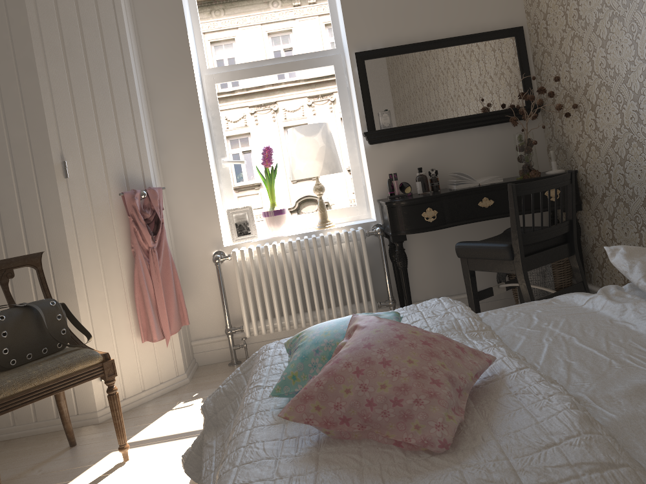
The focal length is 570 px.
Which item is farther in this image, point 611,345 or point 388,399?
point 611,345

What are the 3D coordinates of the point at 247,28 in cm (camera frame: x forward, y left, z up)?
(364, 49, 140)

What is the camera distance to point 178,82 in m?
3.39

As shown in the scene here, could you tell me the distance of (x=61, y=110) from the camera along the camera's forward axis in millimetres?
2808

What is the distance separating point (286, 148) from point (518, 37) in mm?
1615

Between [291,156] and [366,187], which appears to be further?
[366,187]

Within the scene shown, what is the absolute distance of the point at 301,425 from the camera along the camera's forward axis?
4.20ft

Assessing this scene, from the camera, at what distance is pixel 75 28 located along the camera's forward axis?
2.87m

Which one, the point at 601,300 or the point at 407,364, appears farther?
the point at 601,300

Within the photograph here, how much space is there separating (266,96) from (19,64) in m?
1.46

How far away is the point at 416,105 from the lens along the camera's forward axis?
345 cm

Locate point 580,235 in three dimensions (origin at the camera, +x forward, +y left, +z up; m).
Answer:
(3.26, -1.47, 0.04)

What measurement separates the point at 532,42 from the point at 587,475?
3.10 m

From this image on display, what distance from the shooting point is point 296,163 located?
3.45 meters

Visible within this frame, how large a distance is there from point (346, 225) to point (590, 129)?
1.48m

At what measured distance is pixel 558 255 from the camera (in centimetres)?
271

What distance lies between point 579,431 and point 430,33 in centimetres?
292

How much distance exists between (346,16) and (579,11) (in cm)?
131

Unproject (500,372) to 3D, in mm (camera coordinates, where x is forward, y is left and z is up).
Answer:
(1317, -398, -291)

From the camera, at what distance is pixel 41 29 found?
108 inches

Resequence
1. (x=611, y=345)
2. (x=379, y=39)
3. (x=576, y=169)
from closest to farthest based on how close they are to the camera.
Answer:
(x=611, y=345), (x=576, y=169), (x=379, y=39)

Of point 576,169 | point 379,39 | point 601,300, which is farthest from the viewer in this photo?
point 379,39

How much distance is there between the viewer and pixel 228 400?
1911 mm
